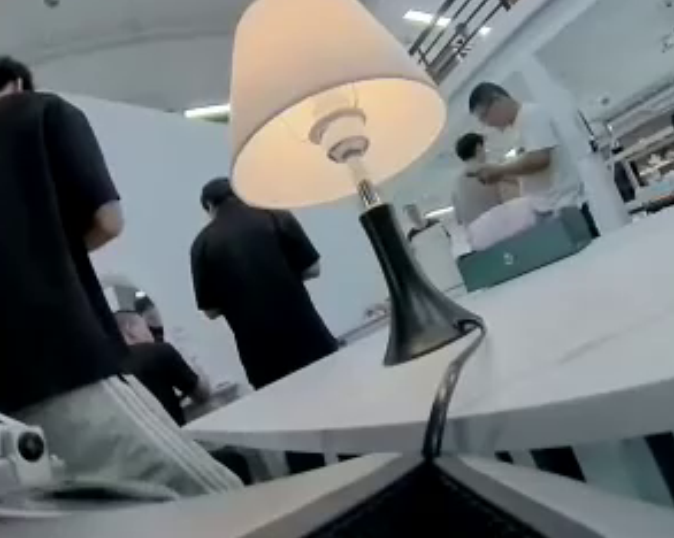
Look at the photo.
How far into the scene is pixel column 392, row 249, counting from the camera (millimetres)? Around 311 mm
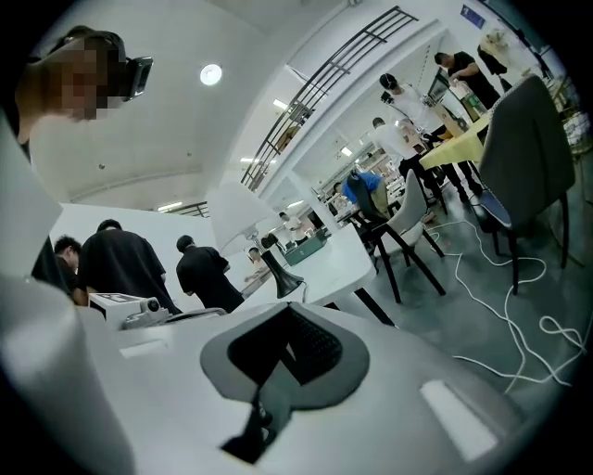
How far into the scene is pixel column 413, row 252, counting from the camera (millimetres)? Around 742 mm
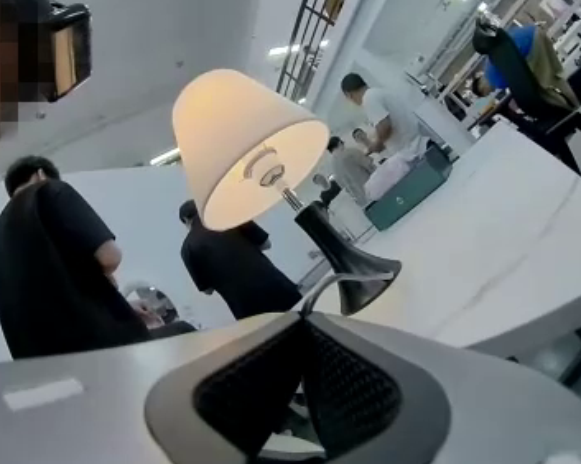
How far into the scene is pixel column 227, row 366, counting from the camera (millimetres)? Around 74 mm
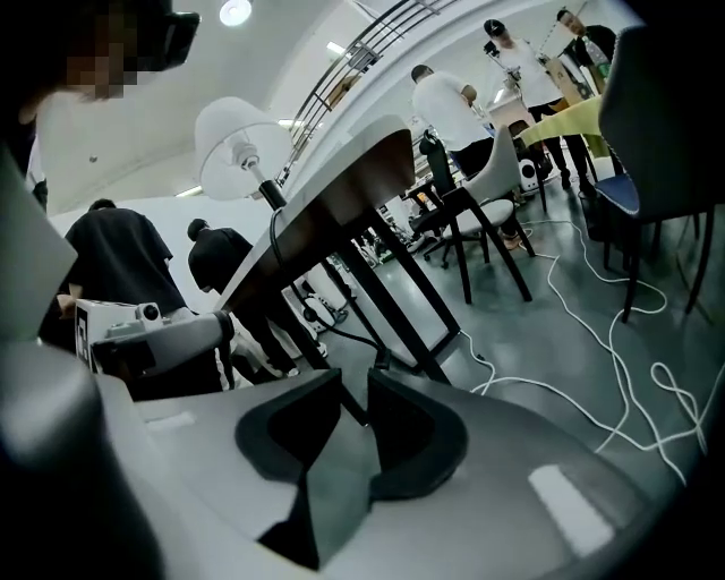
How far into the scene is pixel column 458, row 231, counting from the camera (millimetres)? Around 790 mm
